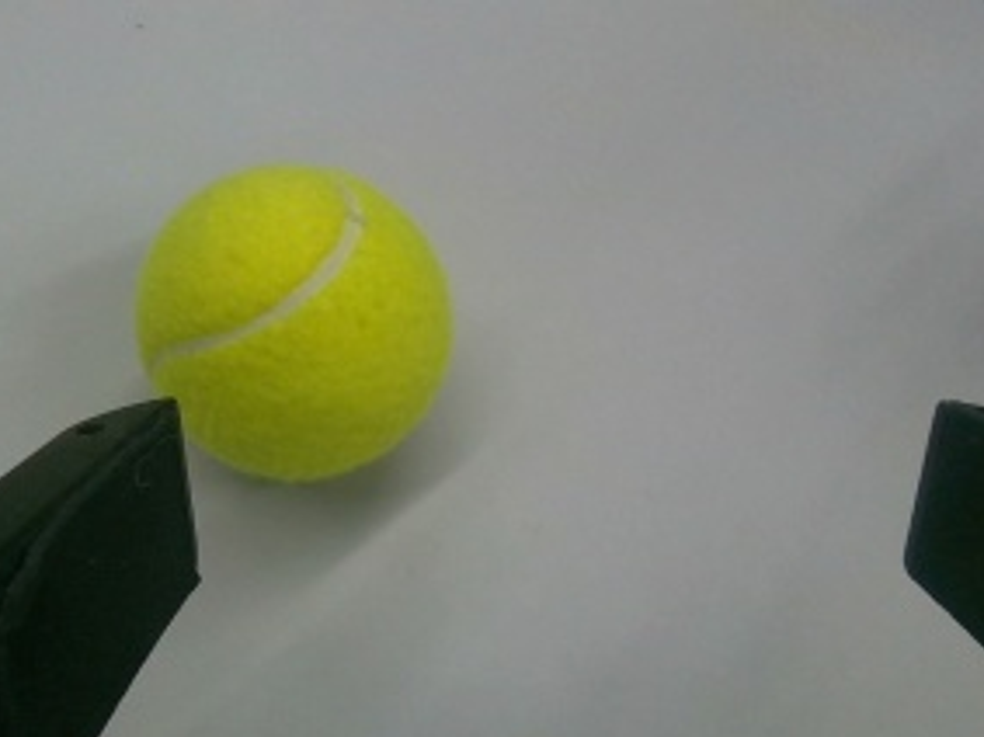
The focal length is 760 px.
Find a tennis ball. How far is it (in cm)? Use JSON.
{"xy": [293, 321], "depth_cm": 13.4}
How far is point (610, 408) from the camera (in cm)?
21.6
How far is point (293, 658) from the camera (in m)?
0.166
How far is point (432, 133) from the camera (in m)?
0.249
